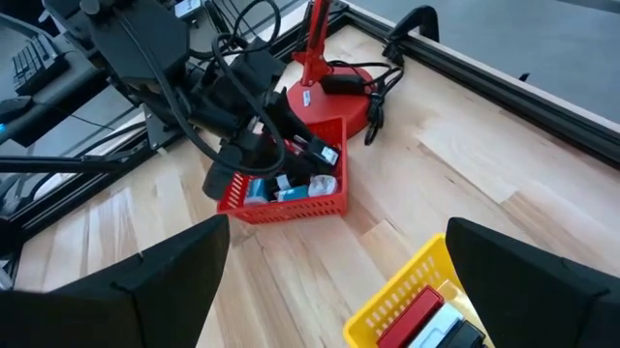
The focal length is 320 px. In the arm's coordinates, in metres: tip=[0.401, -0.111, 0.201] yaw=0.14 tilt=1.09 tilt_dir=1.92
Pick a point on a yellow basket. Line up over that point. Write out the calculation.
Yellow basket: pixel (427, 270)
Where the gripper would land: (408, 337)
Offset right in the image: about 0.025 m
Offset up in the image: about 0.047 m
Image right, in the arm's axes = (cos(yaw), sin(yaw)) = (cos(0.14), sin(0.14)) = (0.990, 0.140)
Image up, in the arm's axes = (-sin(yaw), cos(yaw)) = (-0.140, 0.990)
Move = offset right * image right + offset up * image up = 0.025 * (0.990, 0.140) + 0.047 * (-0.140, 0.990) = (0.018, 0.050) m
Goal = tip + move = (0.401, -0.111) + (0.018, 0.050) = (0.419, -0.061) m
Length of the move = sqrt(0.018^2 + 0.050^2) = 0.053 m
Lined up before the move (within 0.02 m)? 0.053 >= 0.02, so no
